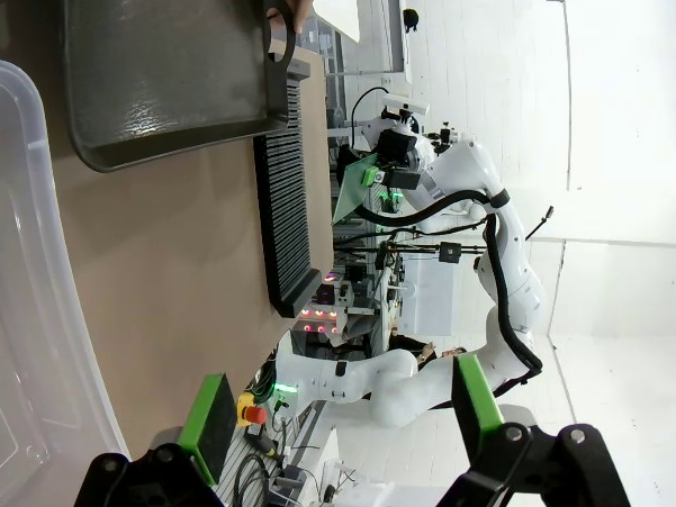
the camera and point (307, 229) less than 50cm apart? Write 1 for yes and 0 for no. 0
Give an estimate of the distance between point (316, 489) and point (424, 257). 186cm
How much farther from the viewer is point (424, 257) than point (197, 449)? 268cm
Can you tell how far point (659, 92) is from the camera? 337cm
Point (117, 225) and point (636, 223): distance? 527cm
